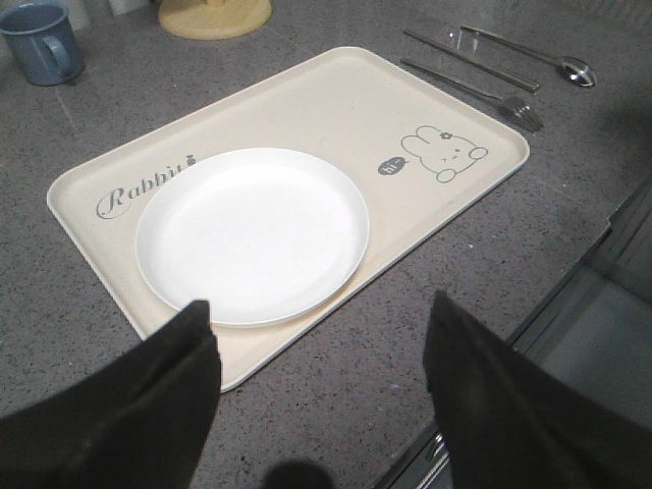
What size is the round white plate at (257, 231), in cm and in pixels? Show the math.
Actual size: about 17.9 cm
Edge pixels: (138, 260), (366, 214)
Apparent size = sqrt((366 - 138)^2 + (260 - 214)^2) = 233 px
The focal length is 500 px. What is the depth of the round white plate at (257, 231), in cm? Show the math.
Distance from the camera = focal length * actual size / apparent size = 500 * 17.9 / 233 = 38.4 cm
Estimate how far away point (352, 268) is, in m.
0.37
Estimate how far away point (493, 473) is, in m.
0.08
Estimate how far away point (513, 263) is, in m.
0.39
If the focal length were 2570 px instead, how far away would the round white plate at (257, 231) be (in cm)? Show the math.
Distance from the camera = focal length * actual size / apparent size = 2570 * 17.9 / 233 = 197.4 cm
